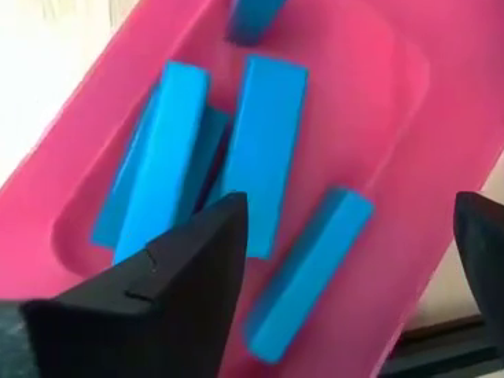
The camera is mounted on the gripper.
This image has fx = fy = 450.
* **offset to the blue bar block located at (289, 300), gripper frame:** 1.7 cm to the left, then 6.7 cm down, then 4.7 cm forward
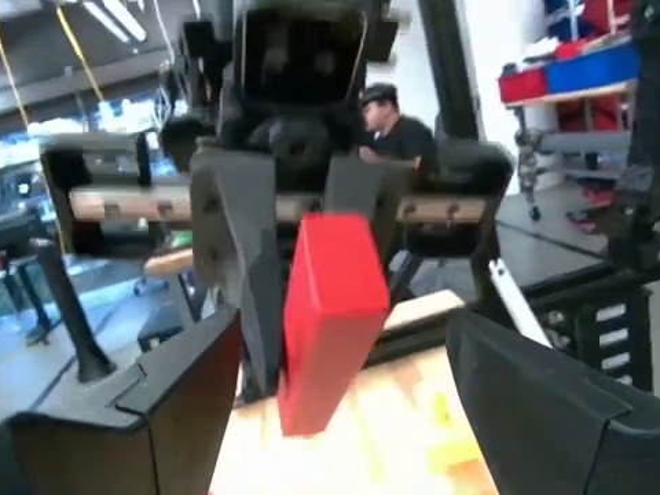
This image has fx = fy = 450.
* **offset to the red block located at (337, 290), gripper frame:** 0.4 cm to the left, then 1.7 cm up, then 1.4 cm back
